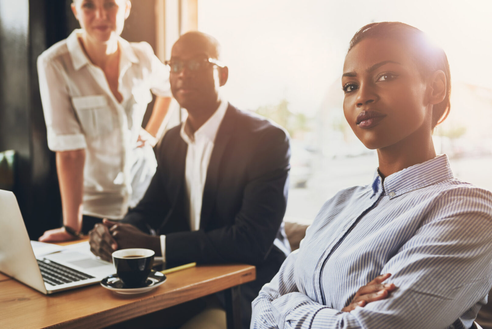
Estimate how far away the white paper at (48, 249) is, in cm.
155.7
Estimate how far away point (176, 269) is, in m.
1.32
